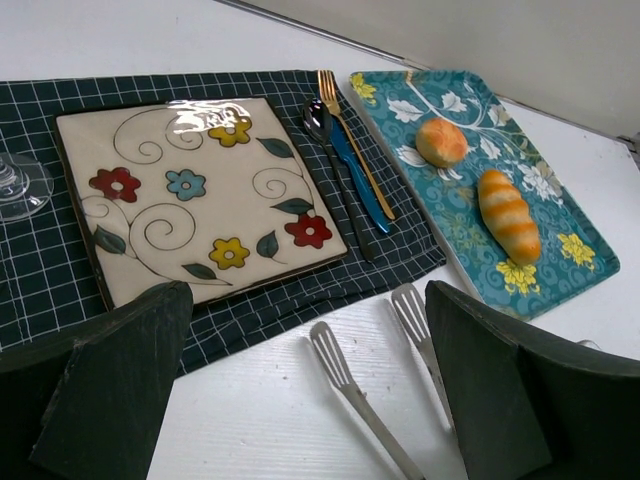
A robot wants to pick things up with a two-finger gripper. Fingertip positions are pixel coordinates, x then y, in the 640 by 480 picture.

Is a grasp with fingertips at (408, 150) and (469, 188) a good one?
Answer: No

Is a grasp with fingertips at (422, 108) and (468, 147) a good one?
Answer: No

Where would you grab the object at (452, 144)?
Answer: [[411, 129], [460, 171]]

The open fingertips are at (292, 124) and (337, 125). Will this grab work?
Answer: Yes

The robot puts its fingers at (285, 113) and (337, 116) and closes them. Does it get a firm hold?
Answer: Yes

